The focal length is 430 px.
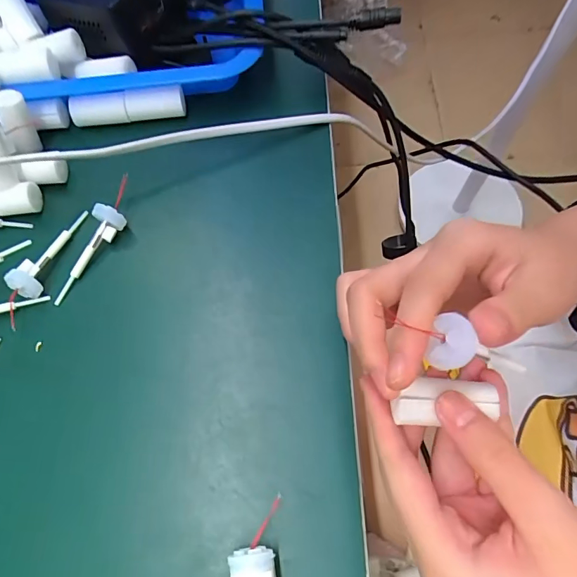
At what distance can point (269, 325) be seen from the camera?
0.824 ft

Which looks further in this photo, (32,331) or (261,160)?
(261,160)

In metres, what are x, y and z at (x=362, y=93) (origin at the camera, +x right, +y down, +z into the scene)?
(0.053, -0.142, 0.329)

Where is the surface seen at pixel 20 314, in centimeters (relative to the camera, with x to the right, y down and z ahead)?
(-16.4, 1.6, 24.9)

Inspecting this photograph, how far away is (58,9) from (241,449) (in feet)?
1.048

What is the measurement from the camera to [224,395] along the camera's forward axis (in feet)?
0.761

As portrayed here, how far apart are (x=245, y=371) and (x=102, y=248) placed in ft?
0.403

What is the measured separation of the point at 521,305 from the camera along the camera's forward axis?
17.5 cm

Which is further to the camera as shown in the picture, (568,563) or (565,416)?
(565,416)

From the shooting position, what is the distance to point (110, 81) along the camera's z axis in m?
0.291

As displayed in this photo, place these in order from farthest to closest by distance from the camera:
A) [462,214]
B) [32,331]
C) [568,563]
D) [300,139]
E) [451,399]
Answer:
[462,214] → [300,139] → [32,331] → [451,399] → [568,563]

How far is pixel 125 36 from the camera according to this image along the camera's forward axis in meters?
0.297

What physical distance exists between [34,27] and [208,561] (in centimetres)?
35.7

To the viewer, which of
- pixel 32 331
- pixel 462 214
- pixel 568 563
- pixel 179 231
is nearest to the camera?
pixel 568 563

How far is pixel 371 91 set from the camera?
0.331 m

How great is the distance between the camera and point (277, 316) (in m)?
0.254

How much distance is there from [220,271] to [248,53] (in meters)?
0.153

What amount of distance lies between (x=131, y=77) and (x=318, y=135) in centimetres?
13.3

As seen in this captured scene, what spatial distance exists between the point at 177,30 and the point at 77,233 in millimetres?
166

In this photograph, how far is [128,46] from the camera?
0.983ft

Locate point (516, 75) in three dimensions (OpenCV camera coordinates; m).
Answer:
(0.827, -0.771, 1.672)

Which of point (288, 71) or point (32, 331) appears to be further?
point (288, 71)

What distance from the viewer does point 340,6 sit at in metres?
1.519
